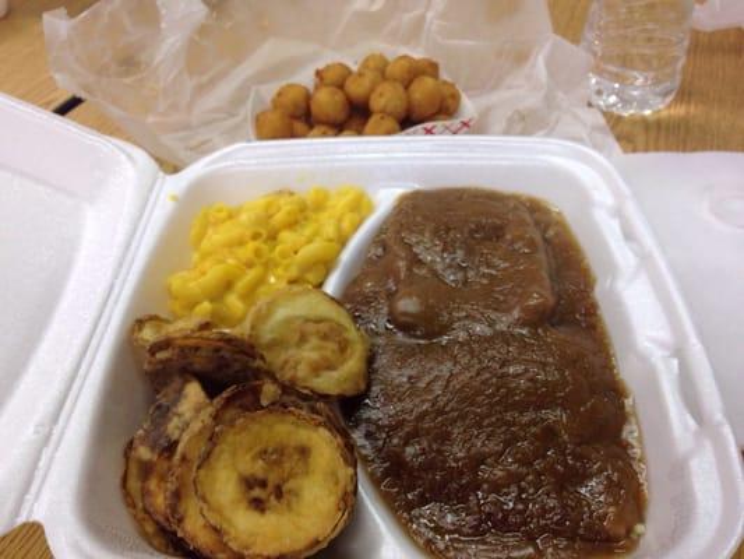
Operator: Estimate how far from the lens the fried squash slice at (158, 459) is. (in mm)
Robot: 323 millimetres.
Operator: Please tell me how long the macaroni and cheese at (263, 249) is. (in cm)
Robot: 8.9 centimetres.
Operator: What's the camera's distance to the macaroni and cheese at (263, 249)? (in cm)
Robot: 41.0 centimetres.
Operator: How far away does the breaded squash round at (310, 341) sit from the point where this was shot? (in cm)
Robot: 35.7 centimetres.
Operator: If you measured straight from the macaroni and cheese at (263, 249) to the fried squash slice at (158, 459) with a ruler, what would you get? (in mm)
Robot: 114 millimetres.
